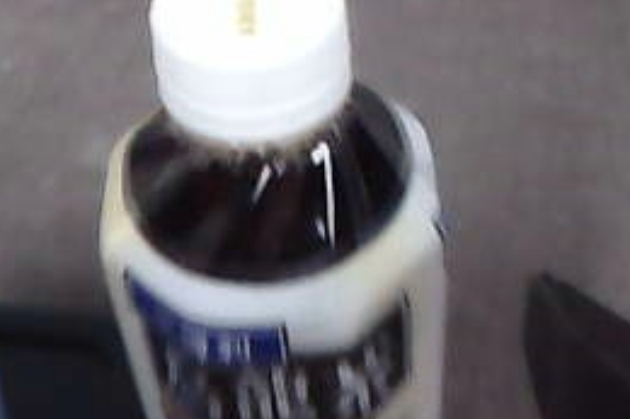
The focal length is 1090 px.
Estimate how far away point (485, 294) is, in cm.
36.3
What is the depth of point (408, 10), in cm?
47.0
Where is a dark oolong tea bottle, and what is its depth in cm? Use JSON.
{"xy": [279, 323], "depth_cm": 17.2}
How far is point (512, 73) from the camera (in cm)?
43.5
